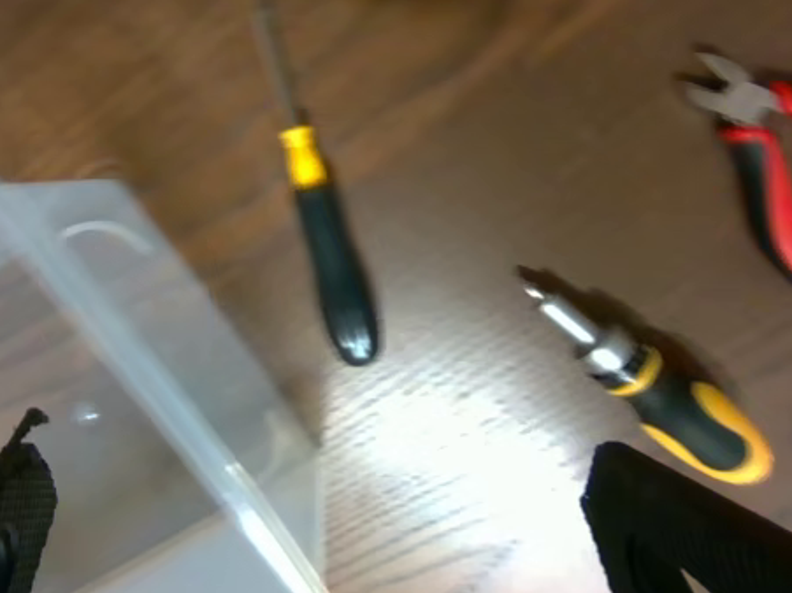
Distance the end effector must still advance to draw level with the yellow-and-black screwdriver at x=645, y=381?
11.2 cm
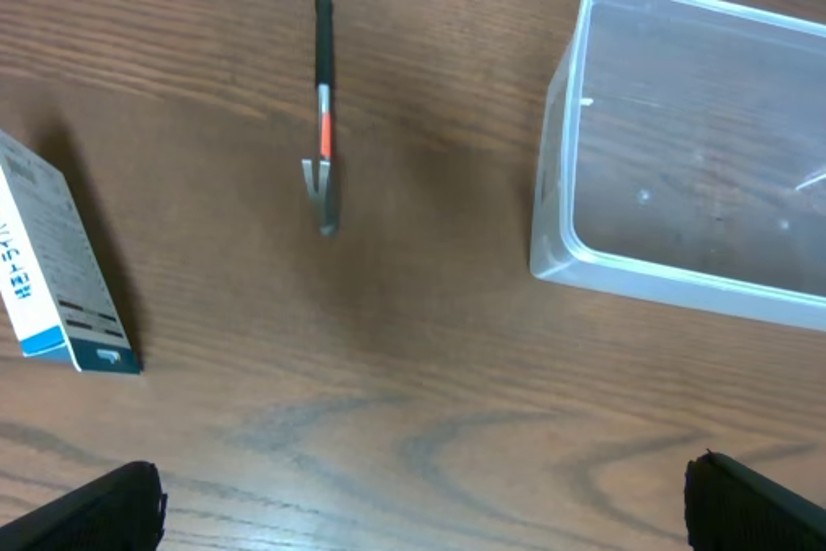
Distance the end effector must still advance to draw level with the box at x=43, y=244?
19.2 cm
